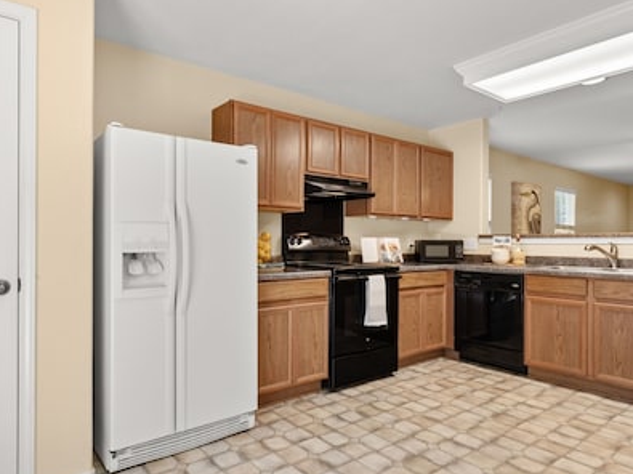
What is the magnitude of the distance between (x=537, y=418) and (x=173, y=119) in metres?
3.27

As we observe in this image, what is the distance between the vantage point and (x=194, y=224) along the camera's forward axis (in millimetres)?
2273

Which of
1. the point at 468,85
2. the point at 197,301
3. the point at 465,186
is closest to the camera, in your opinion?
the point at 197,301

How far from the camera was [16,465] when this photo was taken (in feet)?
5.51

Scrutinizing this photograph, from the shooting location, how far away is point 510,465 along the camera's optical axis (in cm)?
223

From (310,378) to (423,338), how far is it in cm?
142

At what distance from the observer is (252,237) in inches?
100

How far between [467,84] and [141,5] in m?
2.48

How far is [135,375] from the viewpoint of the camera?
2.04 m

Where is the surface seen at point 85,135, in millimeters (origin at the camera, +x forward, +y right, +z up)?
(1901, -1109, 485)

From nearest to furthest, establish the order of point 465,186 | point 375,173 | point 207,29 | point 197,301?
point 197,301
point 207,29
point 375,173
point 465,186

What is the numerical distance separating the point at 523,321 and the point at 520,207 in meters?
3.49

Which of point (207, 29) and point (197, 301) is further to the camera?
point (207, 29)

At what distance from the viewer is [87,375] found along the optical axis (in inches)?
74.2

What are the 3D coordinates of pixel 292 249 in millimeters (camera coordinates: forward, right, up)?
(3681, -233, -109)

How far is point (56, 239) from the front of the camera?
181cm

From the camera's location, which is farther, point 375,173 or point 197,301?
point 375,173

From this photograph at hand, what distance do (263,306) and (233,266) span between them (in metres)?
0.50

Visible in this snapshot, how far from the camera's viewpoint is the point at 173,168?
7.16 feet

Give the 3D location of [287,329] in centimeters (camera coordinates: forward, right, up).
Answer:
(296, -22, -66)

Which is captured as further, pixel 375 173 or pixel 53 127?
pixel 375 173

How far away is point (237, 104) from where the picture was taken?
3151 mm

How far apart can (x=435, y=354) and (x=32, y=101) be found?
12.9ft
